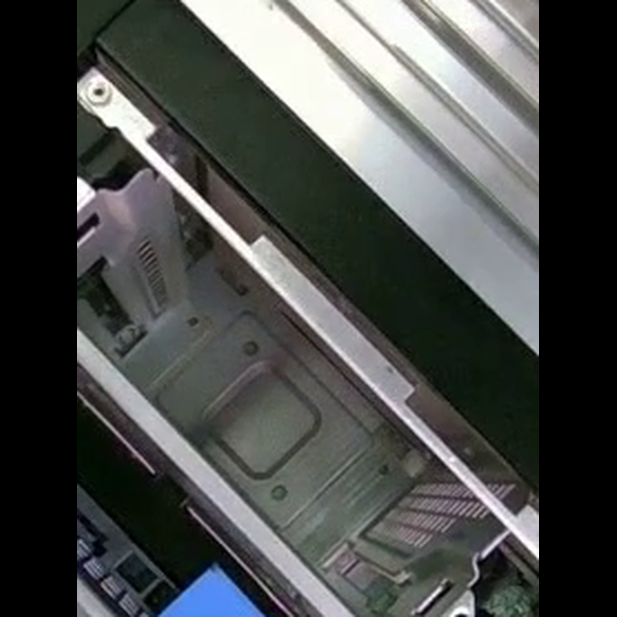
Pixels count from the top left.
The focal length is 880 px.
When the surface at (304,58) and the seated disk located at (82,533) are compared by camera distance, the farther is the surface at (304,58).
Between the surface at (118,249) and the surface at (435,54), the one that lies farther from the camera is the surface at (435,54).
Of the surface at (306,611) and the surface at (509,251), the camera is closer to the surface at (306,611).
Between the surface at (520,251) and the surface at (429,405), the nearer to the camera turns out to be the surface at (429,405).
